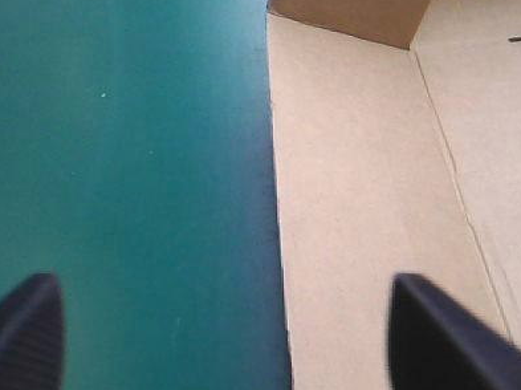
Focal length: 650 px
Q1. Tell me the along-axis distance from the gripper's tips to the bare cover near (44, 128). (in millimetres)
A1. Looks like 291mm.

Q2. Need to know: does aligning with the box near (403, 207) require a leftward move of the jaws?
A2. No.

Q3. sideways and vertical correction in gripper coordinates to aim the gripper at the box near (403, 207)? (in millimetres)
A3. It's 86mm right and 67mm down in the gripper's frame.

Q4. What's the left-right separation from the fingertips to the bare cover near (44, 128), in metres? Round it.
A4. 0.11m left, more or less.

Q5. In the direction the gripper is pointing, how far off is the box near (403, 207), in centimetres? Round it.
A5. Close to 18cm.

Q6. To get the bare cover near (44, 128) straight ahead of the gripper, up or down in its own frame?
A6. It's down in the gripper's frame.

